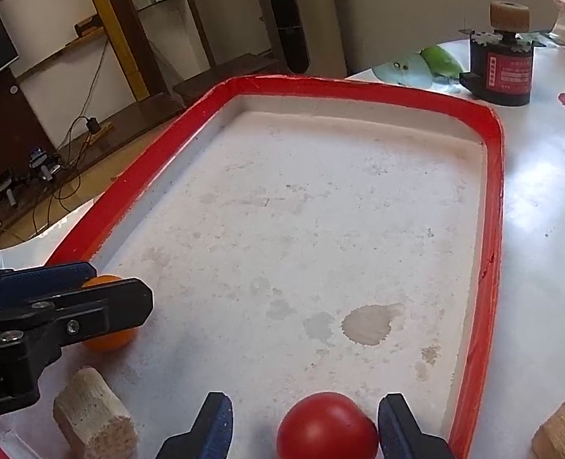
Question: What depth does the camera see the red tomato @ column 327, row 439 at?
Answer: approx. 0.10 m

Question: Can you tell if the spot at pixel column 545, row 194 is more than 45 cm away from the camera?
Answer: nope

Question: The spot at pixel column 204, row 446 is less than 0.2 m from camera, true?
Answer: yep

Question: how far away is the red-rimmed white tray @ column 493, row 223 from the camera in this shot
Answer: approx. 0.16 m

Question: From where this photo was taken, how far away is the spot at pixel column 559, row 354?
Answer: approx. 0.13 m

